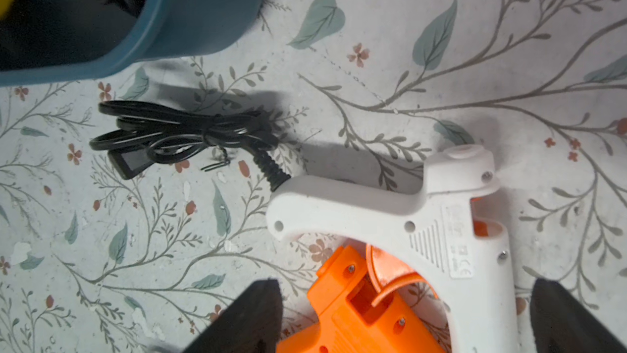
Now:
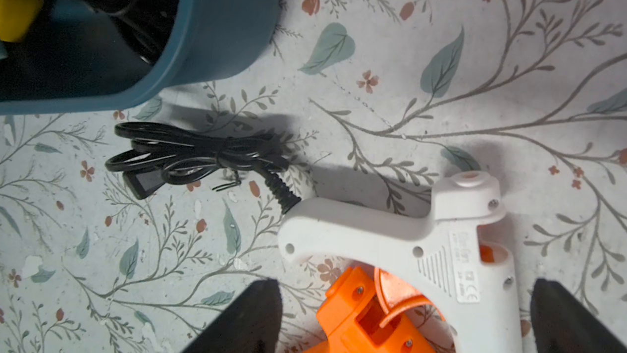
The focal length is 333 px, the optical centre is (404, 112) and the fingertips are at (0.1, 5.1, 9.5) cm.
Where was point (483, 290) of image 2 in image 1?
[477, 265]
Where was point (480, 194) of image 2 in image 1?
[473, 166]
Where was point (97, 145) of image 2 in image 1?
[84, 127]
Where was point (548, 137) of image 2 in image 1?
[544, 108]
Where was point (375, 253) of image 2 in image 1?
[366, 229]
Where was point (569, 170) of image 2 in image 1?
[565, 142]
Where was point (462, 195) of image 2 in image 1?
[455, 167]
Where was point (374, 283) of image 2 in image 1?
[365, 261]
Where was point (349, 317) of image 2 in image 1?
[340, 296]
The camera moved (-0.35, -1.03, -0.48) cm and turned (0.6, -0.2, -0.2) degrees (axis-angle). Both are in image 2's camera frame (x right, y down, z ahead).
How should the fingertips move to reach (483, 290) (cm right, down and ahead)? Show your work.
Same point in image 1: (477, 265)
Lens distortion: small
With the camera's turn undone = (477, 265) rotated by (-0.6, 0.2, 0.2) degrees = (478, 270)
Shift in y = 270 - 290 = -20 px
Pixels from centre = 270 - 112 = 158 px
Depth = (focal length * move down - pixels from centre * move ahead) / shift = (333 * (-1.03) - 158 * (-0.48)) / (-20) = (-342.99 - (-75.84)) / (-20) = -267.15 / (-20) = 13.4 cm
Right of the camera: about 3.2 cm
Down from the camera: about 6.8 cm
Offset = (right, down, depth) - fingertips = (3.2, 6.8, 13.4) - (0.1, 5.1, 9.5) = (3.1, 1.7, 3.9) cm
If I closed now, would that point be between the fingertips? no
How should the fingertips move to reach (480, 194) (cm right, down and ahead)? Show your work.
Same point in image 1: (473, 166)
Lens distortion: small
With the camera's turn undone = (473, 166) rotated by (-0.6, 0.2, 0.2) degrees = (474, 170)
Shift in y = 170 - 194 = -24 px
Pixels from centre = 170 - 112 = 58 px
Depth = (focal length * move down - pixels from centre * move ahead) / shift = (333 * (-1.03) - 58 * (-0.48)) / (-24) = (-342.99 - (-27.84)) / (-24) = -315.15 / (-24) = 13.1 cm
Right of the camera: about 3.0 cm
Down from the camera: about 3.0 cm
Offset = (right, down, depth) - fingertips = (3.0, 3.0, 13.1) - (0.1, 5.1, 9.5) = (2.9, -2.1, 3.6) cm
If I closed now, would that point be between the fingertips? no
